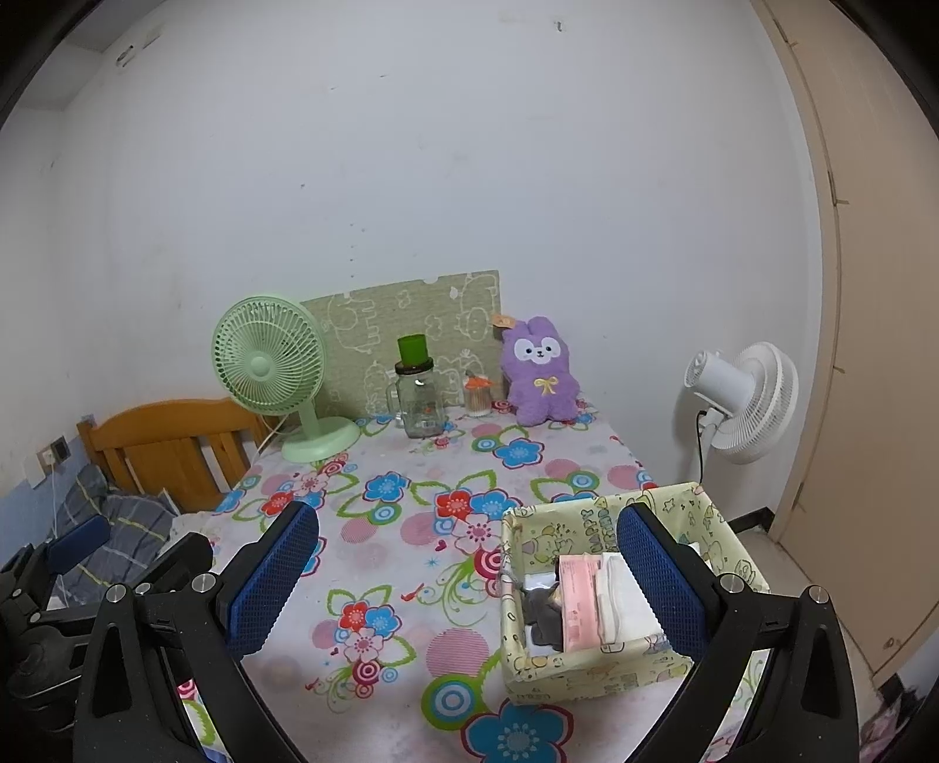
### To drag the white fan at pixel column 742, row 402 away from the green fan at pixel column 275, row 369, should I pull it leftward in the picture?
No.

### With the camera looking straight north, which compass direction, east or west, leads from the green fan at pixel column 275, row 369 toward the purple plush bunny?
East.

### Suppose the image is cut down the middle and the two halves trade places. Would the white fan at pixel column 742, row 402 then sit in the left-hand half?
Yes.

